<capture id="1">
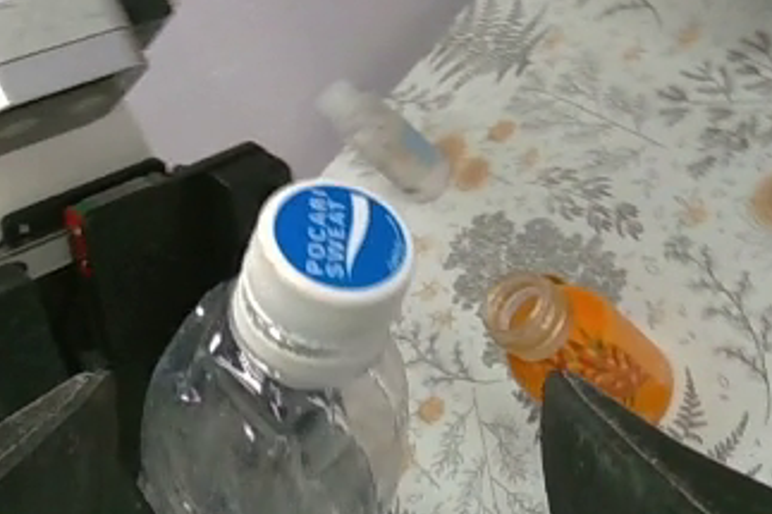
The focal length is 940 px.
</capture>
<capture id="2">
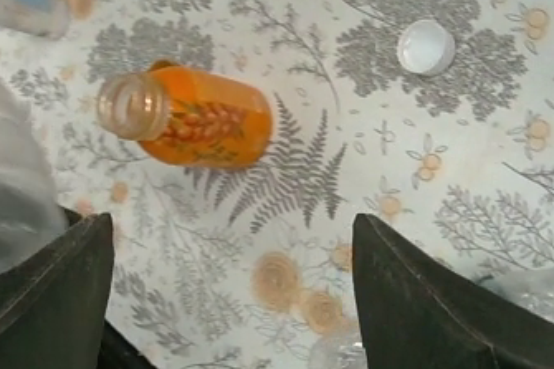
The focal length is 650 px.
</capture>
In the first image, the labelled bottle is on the right.
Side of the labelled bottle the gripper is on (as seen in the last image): right
